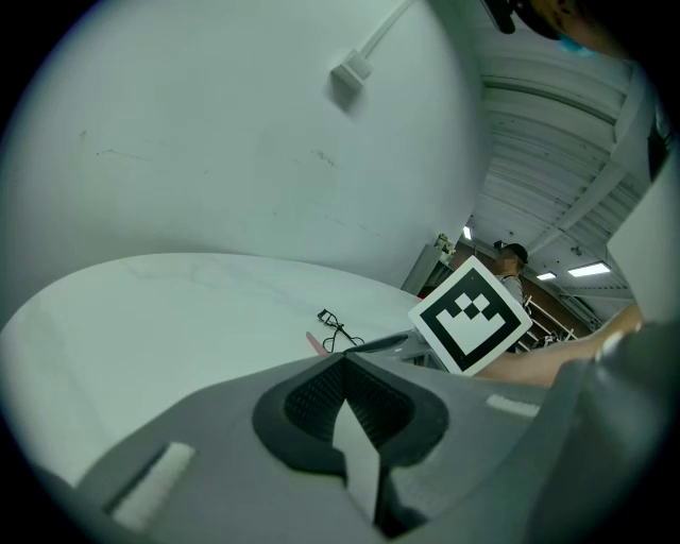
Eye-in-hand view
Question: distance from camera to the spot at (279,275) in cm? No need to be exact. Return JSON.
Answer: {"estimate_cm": 37}

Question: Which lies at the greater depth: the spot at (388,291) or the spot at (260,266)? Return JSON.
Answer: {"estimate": "spot at (388,291)"}

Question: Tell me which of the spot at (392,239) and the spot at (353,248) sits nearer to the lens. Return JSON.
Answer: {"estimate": "spot at (353,248)"}

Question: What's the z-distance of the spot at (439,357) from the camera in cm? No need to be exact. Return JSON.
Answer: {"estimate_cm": 9}

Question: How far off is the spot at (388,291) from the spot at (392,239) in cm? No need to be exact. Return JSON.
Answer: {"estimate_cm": 29}

